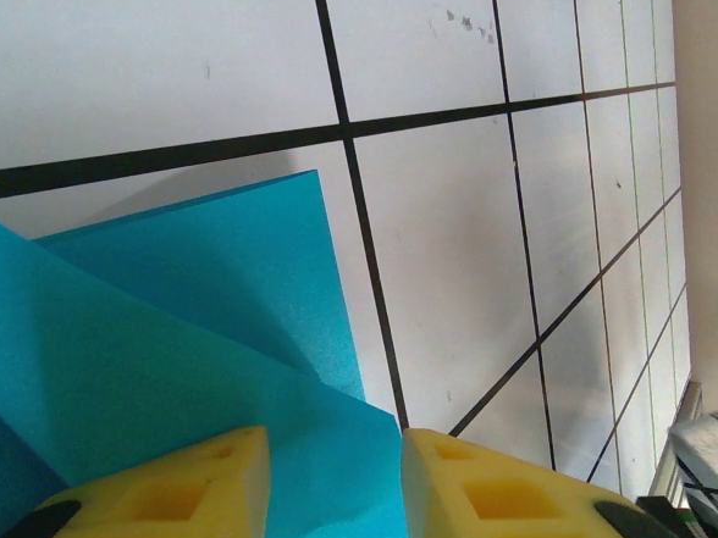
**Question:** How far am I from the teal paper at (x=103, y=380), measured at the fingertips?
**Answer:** From the end effector fingertips to the teal paper at (x=103, y=380) it is 1.8 in.

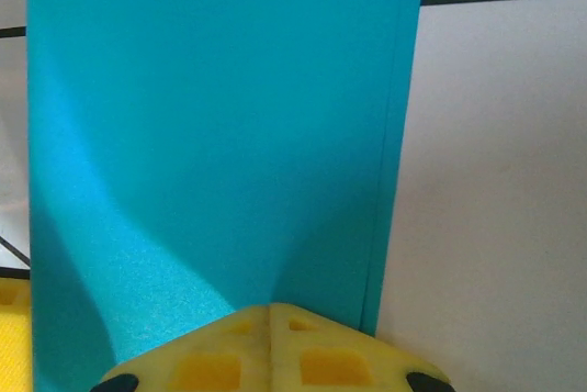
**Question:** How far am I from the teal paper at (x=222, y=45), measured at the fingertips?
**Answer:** From the end effector fingertips to the teal paper at (x=222, y=45) it is 2.4 in.

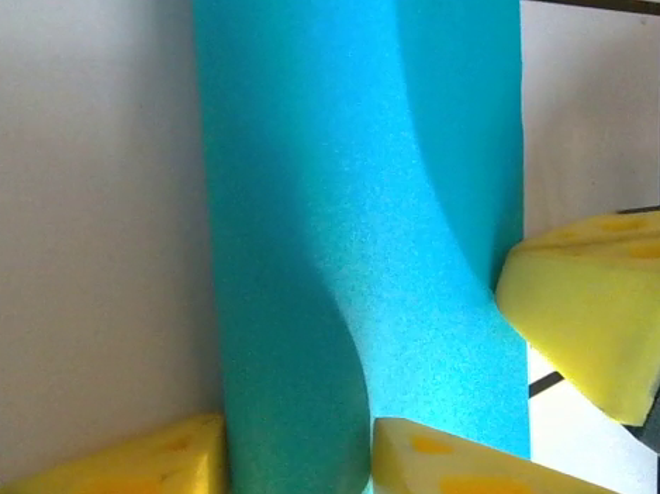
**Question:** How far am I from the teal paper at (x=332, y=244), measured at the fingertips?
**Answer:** From the end effector fingertips to the teal paper at (x=332, y=244) it is 1.4 in.

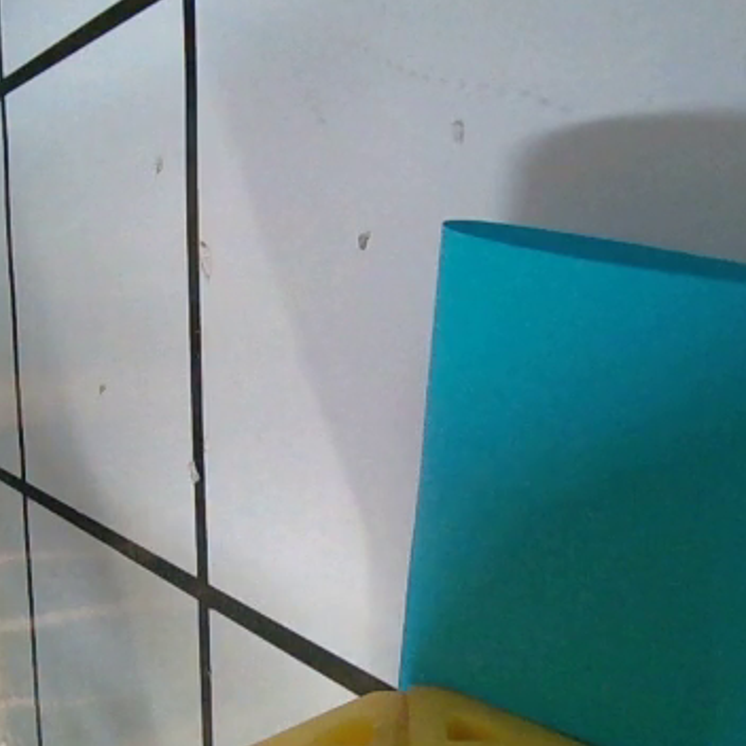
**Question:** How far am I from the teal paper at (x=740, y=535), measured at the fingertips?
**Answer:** From the end effector fingertips to the teal paper at (x=740, y=535) it is 1.9 in.

